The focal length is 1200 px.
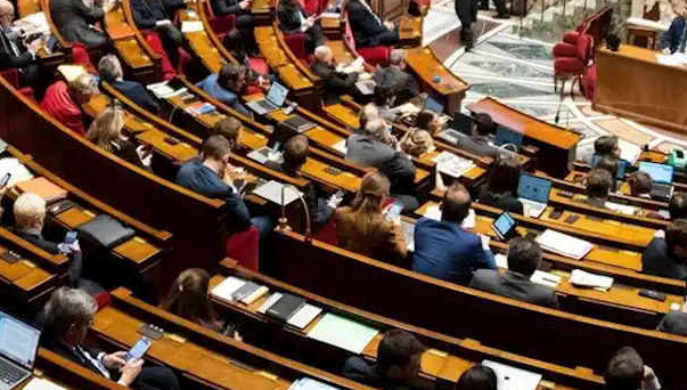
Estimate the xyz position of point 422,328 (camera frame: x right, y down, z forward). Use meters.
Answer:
(0.36, 0.62, 5.69)

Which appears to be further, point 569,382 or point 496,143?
point 496,143

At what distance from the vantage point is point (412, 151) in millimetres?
7717

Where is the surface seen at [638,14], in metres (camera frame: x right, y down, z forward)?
(2.94, -1.81, 12.24)

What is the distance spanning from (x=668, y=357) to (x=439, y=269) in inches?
45.2

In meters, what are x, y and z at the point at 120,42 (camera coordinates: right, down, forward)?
(-1.66, -1.13, 8.74)

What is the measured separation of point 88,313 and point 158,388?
44 centimetres

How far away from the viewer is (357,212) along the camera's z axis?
612cm

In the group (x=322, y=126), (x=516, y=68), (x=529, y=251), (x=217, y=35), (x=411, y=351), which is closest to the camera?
(x=411, y=351)

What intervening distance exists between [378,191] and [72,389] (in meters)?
2.15

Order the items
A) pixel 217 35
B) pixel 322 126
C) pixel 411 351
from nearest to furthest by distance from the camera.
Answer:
1. pixel 411 351
2. pixel 322 126
3. pixel 217 35

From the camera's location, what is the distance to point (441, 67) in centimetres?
1038

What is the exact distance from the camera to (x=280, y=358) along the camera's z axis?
487 cm

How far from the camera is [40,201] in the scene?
5471 millimetres

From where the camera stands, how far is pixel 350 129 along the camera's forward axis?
829 cm

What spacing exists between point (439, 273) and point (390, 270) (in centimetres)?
30

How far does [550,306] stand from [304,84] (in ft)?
12.5

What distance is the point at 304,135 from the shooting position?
24.3ft

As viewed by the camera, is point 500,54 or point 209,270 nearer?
point 209,270

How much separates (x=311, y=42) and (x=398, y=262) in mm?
4452

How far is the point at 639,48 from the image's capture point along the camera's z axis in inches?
442

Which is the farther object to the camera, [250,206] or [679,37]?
[679,37]

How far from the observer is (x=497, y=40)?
12.8 m
